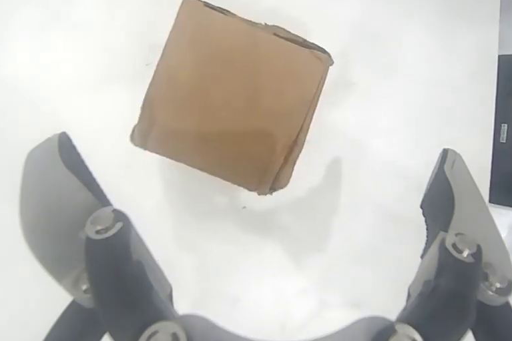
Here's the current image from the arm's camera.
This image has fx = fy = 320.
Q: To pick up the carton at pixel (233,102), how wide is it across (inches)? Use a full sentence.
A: To grasp the carton at pixel (233,102), the gripper must open about 3.2 in.
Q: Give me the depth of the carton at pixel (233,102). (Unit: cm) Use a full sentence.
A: Along the camera's viewing axis, the carton at pixel (233,102) is 15.9 cm out.
